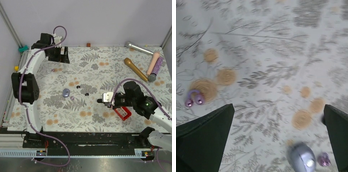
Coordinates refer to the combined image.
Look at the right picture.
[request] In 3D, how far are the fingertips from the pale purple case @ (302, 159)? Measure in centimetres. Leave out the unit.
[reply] 18.7
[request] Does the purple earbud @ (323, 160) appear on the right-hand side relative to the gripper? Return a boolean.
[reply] true
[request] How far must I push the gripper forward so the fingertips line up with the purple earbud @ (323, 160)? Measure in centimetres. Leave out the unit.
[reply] 1.3
